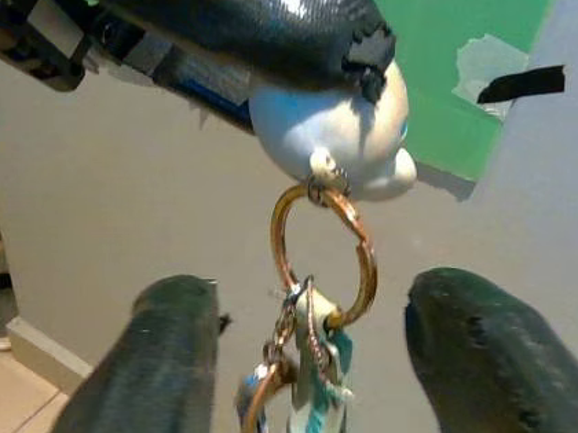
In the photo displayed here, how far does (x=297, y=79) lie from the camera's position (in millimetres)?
92

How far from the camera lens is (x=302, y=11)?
0.09m

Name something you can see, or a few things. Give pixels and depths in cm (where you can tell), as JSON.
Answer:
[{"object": "gold ring", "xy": [325, 253]}, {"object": "dangling keys", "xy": [295, 419], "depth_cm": 10.9}]

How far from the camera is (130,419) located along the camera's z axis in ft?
0.20

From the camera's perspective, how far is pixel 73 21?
0.13 metres

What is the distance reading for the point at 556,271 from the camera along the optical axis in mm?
434

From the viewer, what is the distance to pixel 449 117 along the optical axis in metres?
0.42

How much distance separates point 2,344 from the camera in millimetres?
1027

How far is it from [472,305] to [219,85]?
0.09 meters

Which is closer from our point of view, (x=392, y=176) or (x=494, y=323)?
(x=494, y=323)

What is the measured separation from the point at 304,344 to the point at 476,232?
371 mm

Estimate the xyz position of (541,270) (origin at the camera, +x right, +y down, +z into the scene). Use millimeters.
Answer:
(196, 42, 439)

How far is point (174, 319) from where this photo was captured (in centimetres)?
7.6

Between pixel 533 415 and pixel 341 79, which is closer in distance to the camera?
pixel 533 415

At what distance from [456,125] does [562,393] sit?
0.38 m

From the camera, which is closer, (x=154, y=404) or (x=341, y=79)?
(x=154, y=404)

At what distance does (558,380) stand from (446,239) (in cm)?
41.2

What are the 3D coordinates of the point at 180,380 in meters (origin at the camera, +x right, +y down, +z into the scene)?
(-0.013, 0.020, 0.066)
